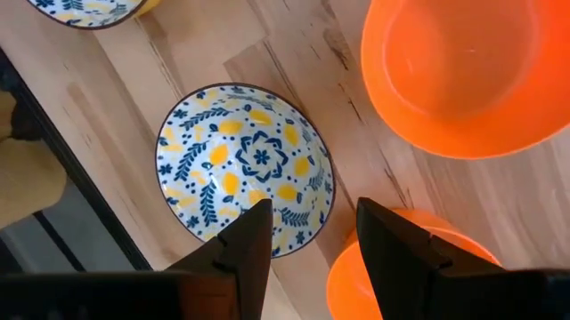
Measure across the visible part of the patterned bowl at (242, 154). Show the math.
Real size ~ 11.8 cm
Edge pixels: (157, 147), (334, 187)
Apparent size = sqrt((334 - 157)**2 + (187 - 147)**2) = 181 px
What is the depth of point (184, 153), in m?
0.208
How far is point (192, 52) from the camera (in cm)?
22.3
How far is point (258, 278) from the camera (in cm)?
8.0
